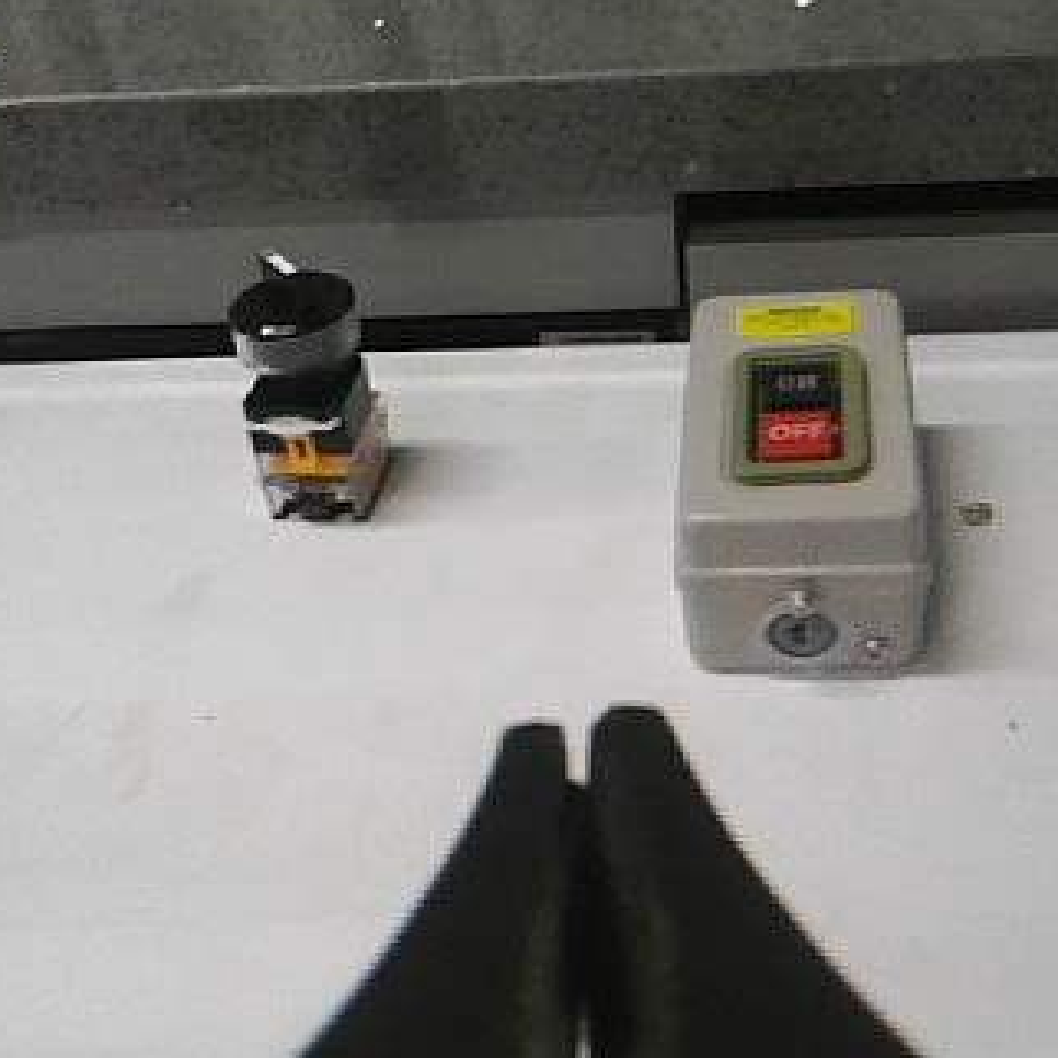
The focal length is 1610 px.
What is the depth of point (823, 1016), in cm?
7.6
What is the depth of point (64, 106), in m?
0.492
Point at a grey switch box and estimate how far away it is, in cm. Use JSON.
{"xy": [806, 543], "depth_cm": 36.7}
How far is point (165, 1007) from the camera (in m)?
0.332
